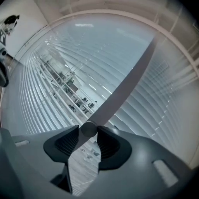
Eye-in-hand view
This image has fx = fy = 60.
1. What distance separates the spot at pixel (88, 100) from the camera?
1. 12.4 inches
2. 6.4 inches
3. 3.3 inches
2.
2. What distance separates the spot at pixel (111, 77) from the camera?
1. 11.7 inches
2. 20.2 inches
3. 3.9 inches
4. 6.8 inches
4.
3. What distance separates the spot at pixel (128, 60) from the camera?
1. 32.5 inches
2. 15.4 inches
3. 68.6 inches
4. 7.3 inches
4.
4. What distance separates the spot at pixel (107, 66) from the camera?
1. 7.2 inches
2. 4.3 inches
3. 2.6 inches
1.
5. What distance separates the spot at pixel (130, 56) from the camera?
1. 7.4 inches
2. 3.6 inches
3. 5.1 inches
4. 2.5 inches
1.
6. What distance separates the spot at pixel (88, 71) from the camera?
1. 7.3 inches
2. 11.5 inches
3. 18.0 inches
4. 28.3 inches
1.
